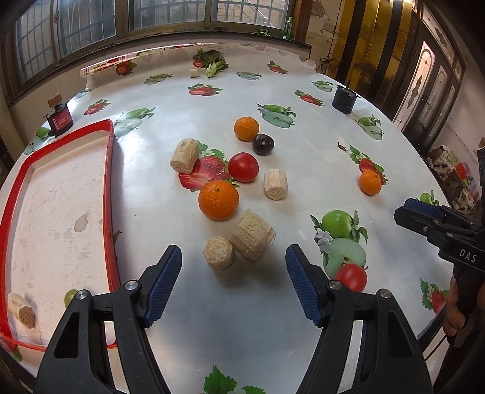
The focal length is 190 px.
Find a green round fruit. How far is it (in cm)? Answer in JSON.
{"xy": [336, 222], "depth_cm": 18.3}
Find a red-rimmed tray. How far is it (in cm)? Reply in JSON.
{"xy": [85, 238], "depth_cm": 14.3}
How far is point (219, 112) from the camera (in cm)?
29.8
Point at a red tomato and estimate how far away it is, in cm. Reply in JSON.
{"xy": [243, 167], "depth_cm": 18.9}
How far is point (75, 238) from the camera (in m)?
0.141
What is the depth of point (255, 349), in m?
0.107
